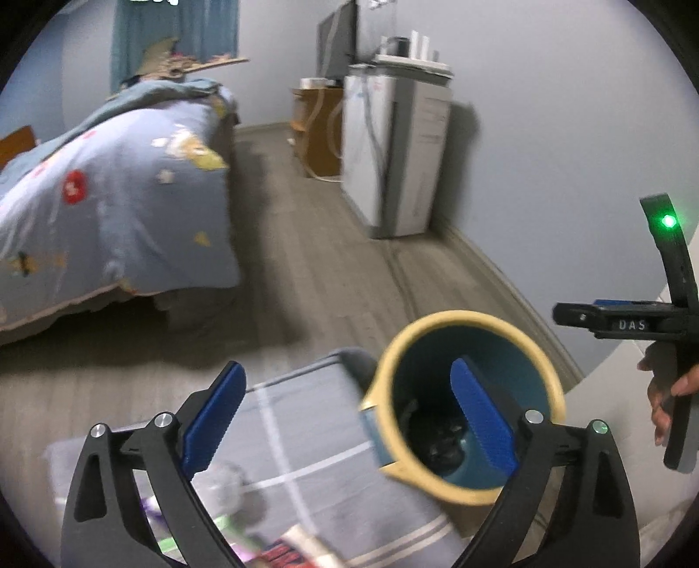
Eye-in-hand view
Find the bin and give the pixel.

(x=463, y=319)

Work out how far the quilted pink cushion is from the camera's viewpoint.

I don't see a quilted pink cushion.

